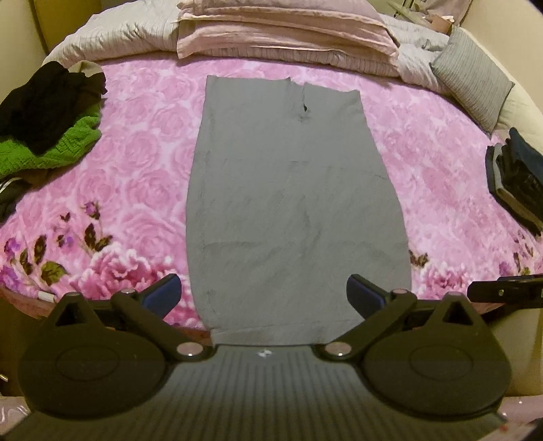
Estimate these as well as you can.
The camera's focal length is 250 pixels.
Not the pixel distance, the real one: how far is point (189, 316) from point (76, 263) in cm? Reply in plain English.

The distance is about 24 cm.

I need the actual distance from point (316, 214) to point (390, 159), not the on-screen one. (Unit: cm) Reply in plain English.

roughly 30 cm

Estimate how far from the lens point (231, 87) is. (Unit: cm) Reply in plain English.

I'd estimate 64 cm.

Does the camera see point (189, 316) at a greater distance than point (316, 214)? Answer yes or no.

No

